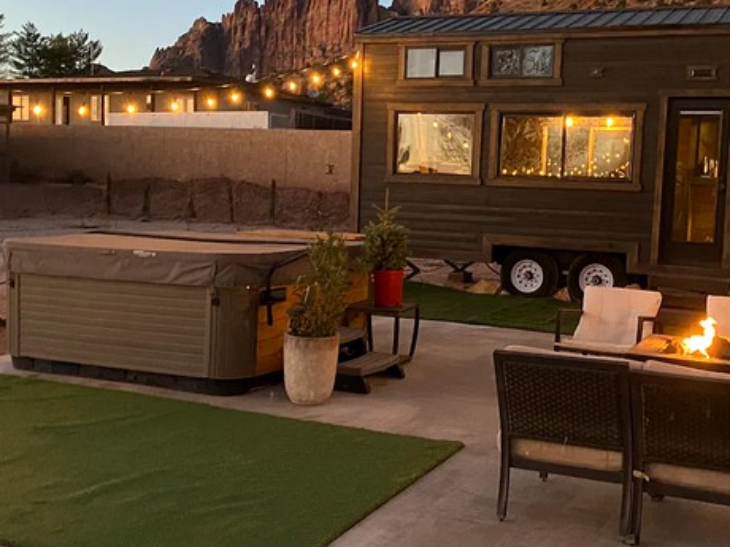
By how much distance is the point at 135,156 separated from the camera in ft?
92.1

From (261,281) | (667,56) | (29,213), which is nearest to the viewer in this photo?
(261,281)

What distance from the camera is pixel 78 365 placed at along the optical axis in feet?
23.2

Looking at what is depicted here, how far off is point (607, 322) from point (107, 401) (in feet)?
12.2

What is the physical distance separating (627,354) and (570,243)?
19.6 feet

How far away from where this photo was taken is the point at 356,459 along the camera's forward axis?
509cm

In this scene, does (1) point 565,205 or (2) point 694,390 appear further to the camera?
(1) point 565,205

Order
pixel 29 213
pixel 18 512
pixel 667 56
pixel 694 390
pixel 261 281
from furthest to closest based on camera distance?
pixel 29 213
pixel 667 56
pixel 261 281
pixel 18 512
pixel 694 390

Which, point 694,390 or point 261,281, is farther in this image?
point 261,281

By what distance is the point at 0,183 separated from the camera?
91.3ft

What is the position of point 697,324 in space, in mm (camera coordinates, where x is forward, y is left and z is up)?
(7386, -2771, -425)

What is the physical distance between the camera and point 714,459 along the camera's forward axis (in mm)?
3665

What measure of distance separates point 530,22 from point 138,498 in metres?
9.64

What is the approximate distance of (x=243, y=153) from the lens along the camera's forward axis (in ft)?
85.3

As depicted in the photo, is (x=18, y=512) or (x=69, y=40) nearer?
(x=18, y=512)

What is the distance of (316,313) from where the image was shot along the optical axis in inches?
246

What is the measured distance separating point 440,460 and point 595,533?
1.22 m

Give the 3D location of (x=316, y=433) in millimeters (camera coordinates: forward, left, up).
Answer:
(5586, 291, -976)

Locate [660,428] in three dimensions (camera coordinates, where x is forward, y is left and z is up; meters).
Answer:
(3.76, -1.25, -0.66)

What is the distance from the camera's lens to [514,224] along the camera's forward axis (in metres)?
12.1

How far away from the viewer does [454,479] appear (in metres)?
4.80

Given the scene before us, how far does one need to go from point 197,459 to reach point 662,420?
8.45 ft

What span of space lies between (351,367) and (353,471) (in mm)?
1833
